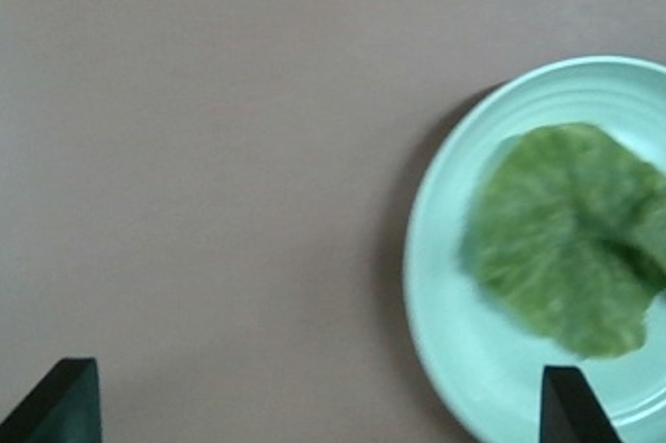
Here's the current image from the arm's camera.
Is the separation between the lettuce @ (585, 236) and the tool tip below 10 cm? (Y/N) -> N
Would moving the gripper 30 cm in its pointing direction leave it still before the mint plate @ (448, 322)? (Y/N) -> N
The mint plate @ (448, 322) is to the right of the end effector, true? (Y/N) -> Y
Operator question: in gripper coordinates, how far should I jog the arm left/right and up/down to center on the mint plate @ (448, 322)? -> right: 4.7 cm, down: 4.9 cm
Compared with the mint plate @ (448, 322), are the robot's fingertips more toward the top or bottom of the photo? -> bottom
